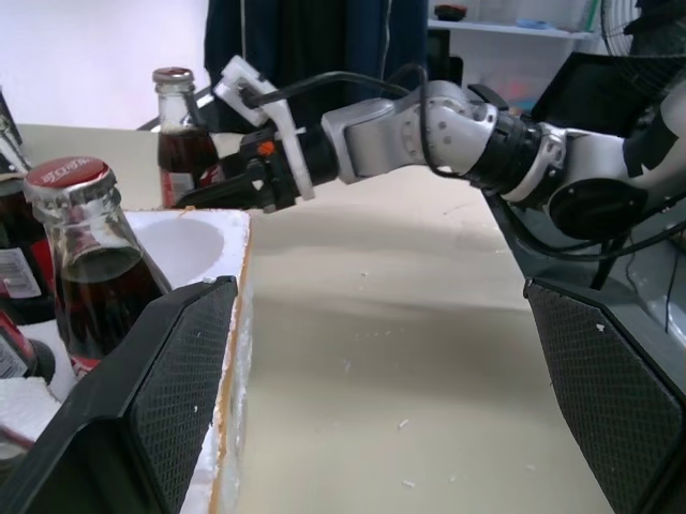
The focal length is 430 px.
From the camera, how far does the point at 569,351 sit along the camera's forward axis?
0.082 meters

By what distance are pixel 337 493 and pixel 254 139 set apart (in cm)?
25.4

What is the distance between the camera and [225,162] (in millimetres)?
335

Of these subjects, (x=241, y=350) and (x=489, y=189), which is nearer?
(x=241, y=350)

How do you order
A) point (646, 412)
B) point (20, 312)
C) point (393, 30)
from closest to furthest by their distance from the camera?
point (646, 412), point (20, 312), point (393, 30)

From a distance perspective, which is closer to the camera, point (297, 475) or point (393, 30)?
point (297, 475)

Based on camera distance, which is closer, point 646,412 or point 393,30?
point 646,412

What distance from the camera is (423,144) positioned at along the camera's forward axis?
31.7 centimetres

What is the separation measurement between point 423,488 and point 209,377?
0.201 m

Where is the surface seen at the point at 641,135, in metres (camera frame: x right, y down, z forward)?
(0.220, -0.090, 0.309)

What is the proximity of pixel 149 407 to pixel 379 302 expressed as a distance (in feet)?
1.023

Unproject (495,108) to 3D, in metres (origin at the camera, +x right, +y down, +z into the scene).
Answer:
(0.118, -0.116, 0.328)

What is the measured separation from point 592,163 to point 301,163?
219 millimetres

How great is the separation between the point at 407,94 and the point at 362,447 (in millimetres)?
263

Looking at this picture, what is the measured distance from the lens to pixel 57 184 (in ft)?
0.469

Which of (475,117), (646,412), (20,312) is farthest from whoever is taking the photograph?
(475,117)

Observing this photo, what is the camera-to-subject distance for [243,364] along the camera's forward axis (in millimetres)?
278

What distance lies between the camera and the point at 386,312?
0.356 m

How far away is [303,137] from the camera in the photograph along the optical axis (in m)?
0.330

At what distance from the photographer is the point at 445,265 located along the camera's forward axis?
0.417 m

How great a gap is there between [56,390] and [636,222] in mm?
400

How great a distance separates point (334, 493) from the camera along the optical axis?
0.771ft

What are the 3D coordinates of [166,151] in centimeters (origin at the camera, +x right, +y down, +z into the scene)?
(-12.9, -7.8, 31.1)
